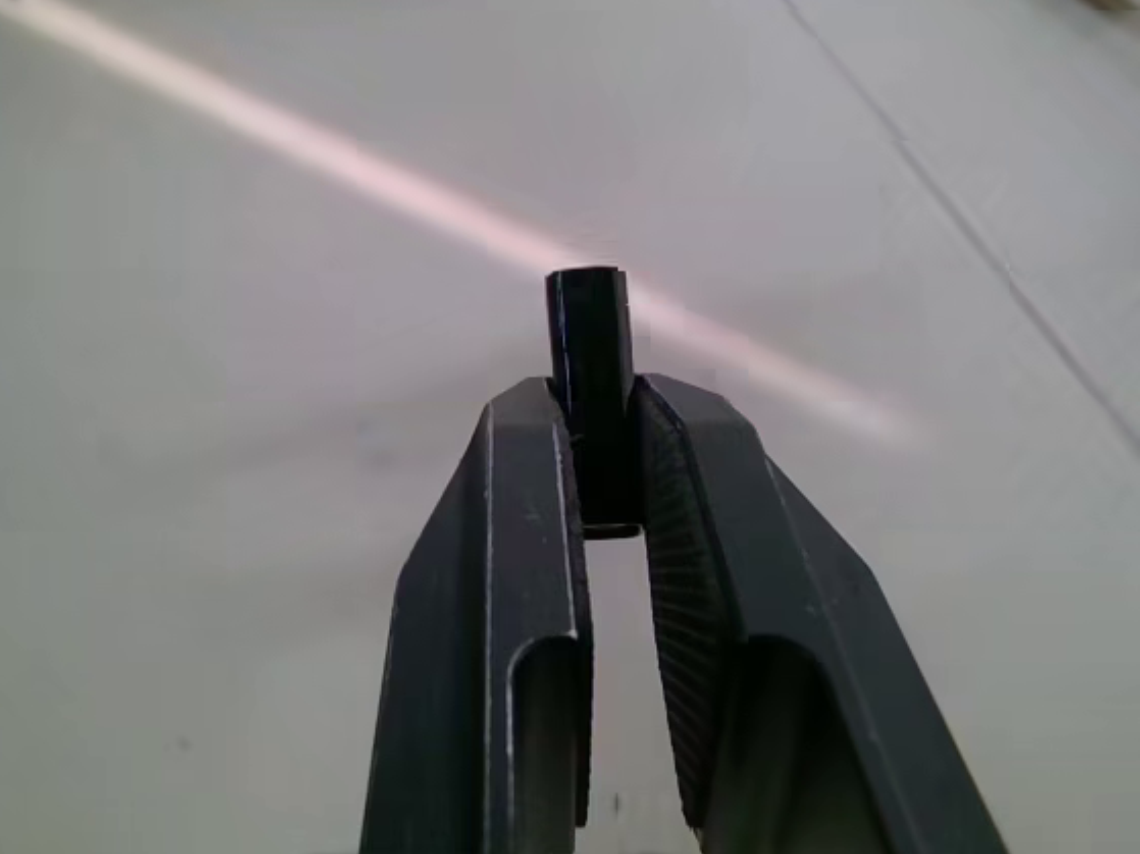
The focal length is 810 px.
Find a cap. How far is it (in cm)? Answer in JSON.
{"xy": [590, 357], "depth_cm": 9.9}
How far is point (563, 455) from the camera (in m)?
0.077
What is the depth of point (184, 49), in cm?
24.1
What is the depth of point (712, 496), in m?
0.069
